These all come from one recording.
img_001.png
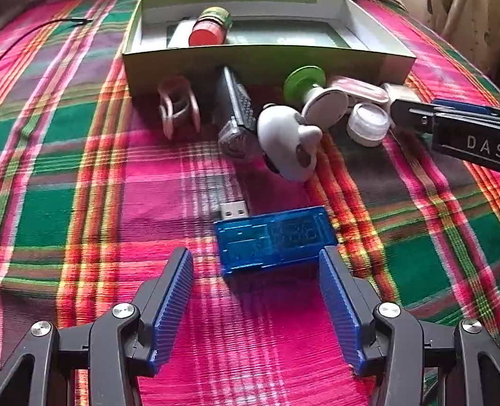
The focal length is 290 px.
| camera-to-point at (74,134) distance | 16.7 centimeters |
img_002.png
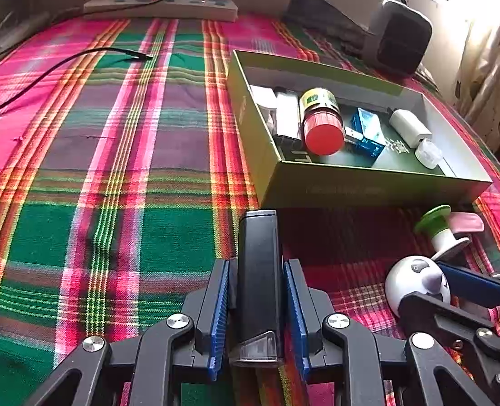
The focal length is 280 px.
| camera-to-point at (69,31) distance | 27.7 centimeters |
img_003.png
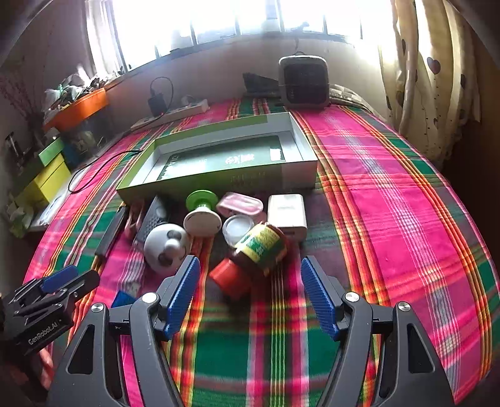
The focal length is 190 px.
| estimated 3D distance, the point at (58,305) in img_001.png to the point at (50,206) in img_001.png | 5.8 centimeters |
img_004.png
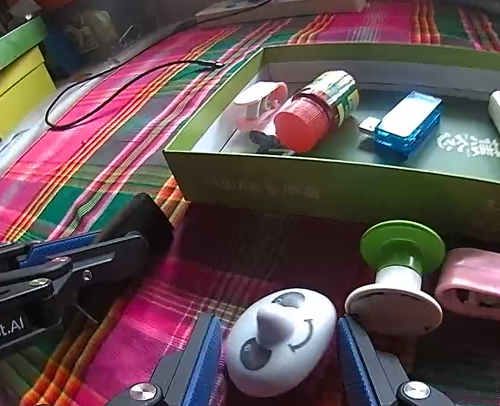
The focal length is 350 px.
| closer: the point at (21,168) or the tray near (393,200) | the tray near (393,200) |
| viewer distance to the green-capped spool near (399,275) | 10.9 centimeters |
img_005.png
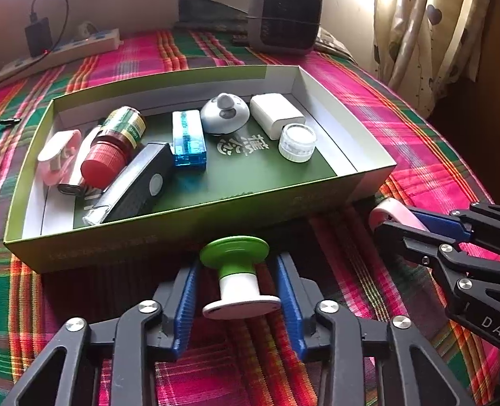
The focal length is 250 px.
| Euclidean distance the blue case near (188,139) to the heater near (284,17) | 28.8 centimeters |
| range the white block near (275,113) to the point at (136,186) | 12.1 centimeters |
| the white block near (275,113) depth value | 18.6 centimeters |
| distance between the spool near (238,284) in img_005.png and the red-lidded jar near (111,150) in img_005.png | 10.5 centimeters |
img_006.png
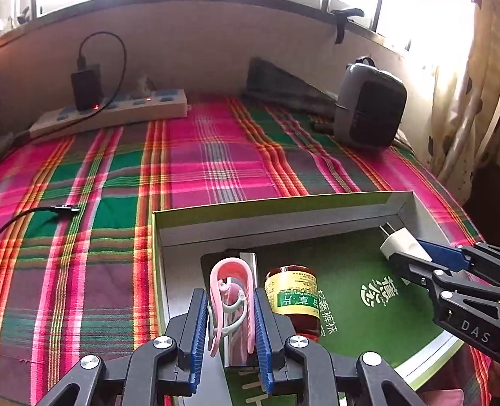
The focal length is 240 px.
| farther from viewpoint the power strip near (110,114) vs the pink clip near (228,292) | the power strip |
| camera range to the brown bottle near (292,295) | 11.5 centimeters |
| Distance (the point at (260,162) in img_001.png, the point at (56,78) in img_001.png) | 20.4 centimeters |
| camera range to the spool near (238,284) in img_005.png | 10.0 centimeters |
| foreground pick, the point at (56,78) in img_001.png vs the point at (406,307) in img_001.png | the point at (406,307) in img_001.png |
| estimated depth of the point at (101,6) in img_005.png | 30.4 centimeters |
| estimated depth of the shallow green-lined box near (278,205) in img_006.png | 16.8 centimeters |
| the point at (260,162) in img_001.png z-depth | 16.5 centimeters |
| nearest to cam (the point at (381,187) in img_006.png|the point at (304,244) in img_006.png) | the point at (304,244) in img_006.png |
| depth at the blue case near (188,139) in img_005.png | 16.2 centimeters |
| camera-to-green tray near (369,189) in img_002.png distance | 15.9 centimeters |
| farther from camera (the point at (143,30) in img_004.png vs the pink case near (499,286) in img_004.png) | the point at (143,30) in img_004.png |
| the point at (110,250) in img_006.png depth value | 15.1 centimeters |
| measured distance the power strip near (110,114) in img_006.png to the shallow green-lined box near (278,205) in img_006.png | 28.1 centimeters |
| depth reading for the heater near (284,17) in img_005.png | 29.7 centimeters |
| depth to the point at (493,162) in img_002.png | 32.8 centimeters |
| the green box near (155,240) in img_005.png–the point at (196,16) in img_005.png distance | 48.3 centimeters |
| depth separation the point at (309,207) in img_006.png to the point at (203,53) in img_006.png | 19.3 centimeters |
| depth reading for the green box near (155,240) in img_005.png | 11.4 centimeters |
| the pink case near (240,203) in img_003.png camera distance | 17.0 centimeters |
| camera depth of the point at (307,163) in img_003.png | 18.1 centimeters |
